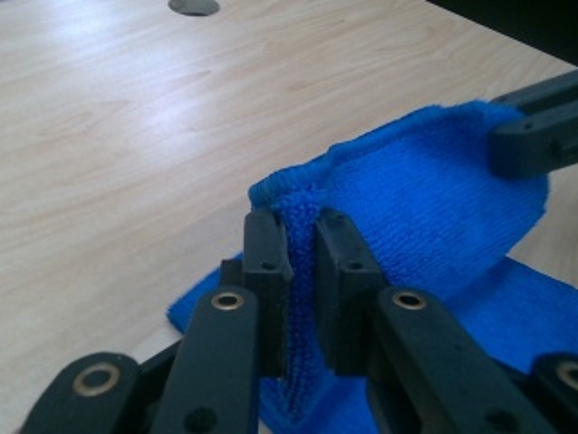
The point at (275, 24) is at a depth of 0.37 m.
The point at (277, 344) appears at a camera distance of 0.08 m.
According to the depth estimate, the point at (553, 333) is 0.18 m from the camera.
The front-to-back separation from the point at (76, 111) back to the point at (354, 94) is 0.07 m.
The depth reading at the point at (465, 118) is 0.14 m.
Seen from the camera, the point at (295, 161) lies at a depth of 0.25 m.
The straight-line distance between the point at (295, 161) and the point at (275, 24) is 0.19 m.
